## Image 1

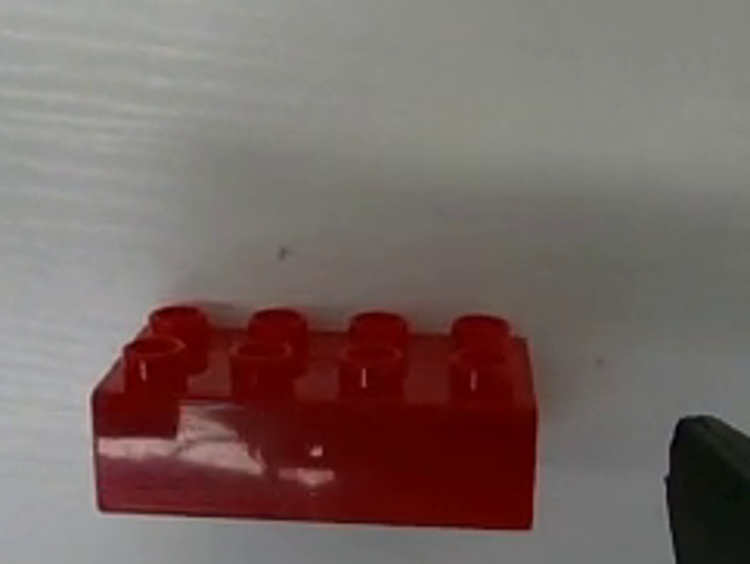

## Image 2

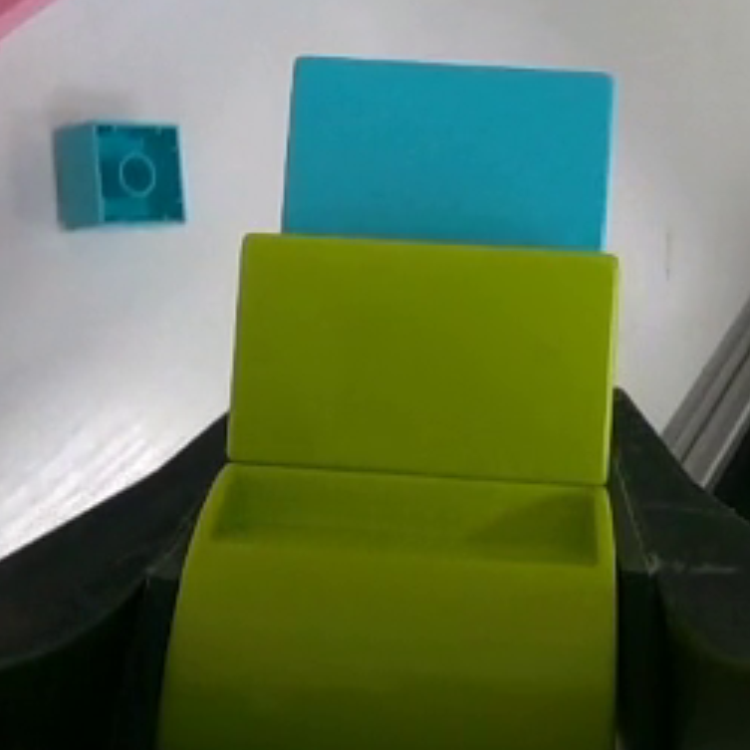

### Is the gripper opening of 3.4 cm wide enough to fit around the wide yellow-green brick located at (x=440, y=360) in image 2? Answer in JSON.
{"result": true}

